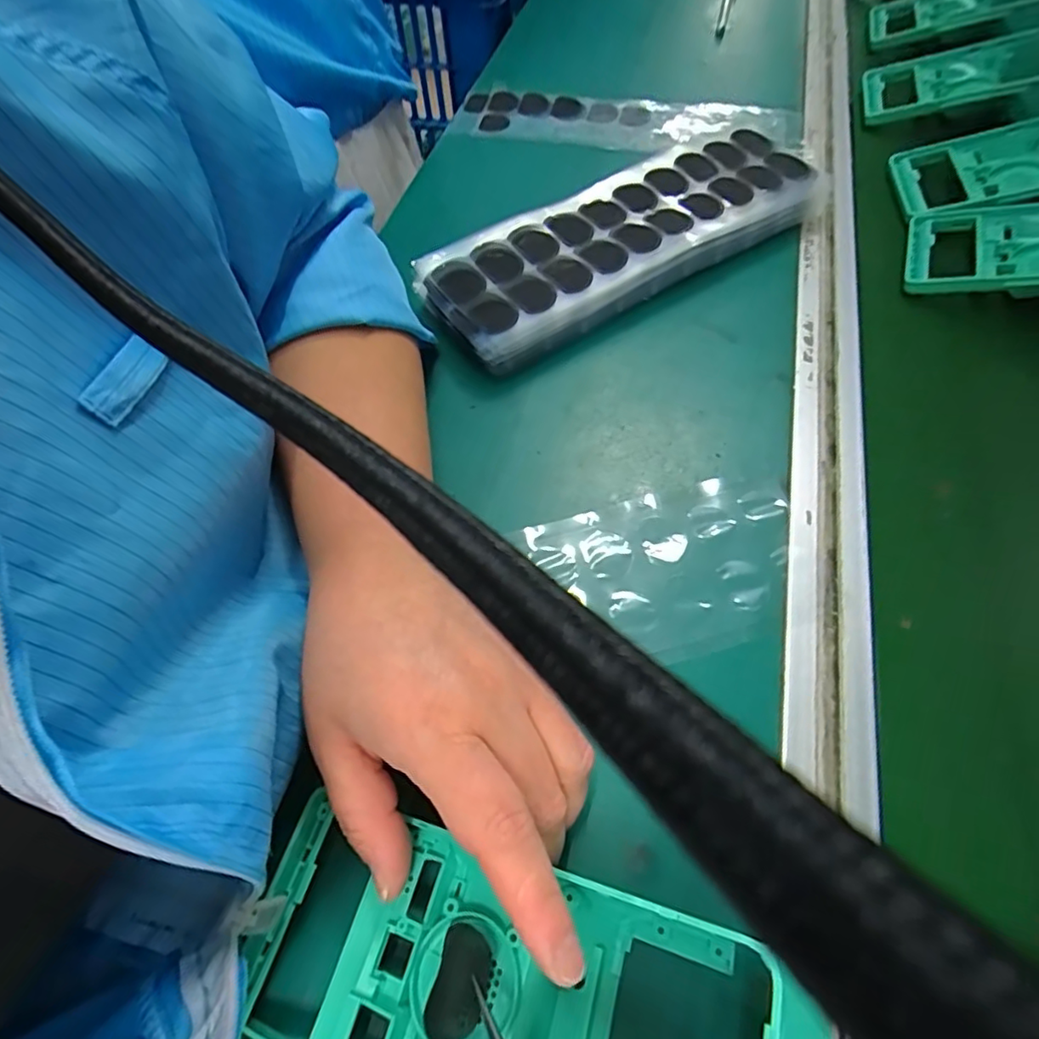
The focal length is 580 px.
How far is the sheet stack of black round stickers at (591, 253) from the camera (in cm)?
40.0
